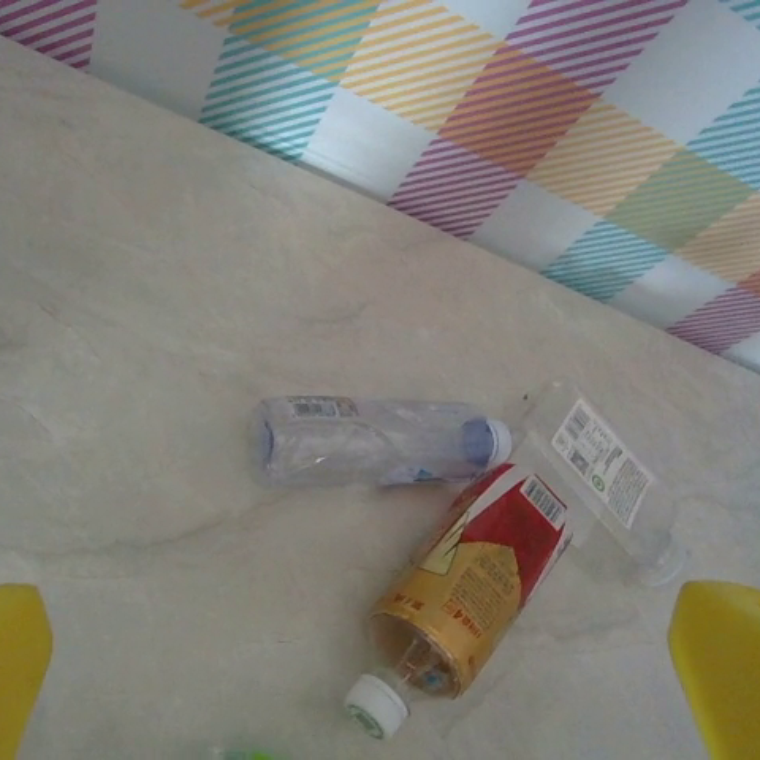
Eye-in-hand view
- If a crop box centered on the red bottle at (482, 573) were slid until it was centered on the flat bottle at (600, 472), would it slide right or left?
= right
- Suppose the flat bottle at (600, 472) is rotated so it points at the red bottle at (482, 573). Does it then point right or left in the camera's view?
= left
